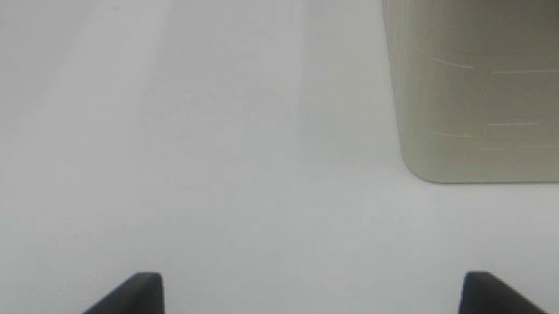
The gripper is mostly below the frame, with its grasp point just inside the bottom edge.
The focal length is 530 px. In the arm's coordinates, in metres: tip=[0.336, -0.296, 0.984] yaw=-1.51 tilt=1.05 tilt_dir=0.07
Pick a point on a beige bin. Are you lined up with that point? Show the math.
Beige bin: pixel (523, 73)
Spot straight below the gripper: below the picture
Error right in the picture ≈ 0.125 m
Error up in the picture ≈ 0.187 m
Picture right, in the arm's axes = (cos(yaw), sin(yaw)) = (cos(-1.51), sin(-1.51)) = (0.061, -0.998)
Picture up, in the arm's axes = (-sin(yaw), cos(yaw)) = (0.998, 0.061)
Move = error right · picture right + error up · picture up = 0.125 · (0.061, -0.998) + 0.187 · (0.998, 0.061) = (0.194, -0.113) m
Target = tip + move = (0.336, -0.296) + (0.194, -0.113) = (0.530, -0.409) m
Length of the move = √(0.194² + (-0.113)²) = 0.225 m
Lined up (within 0.02 m)? 0.225 ≥ 0.02, so no
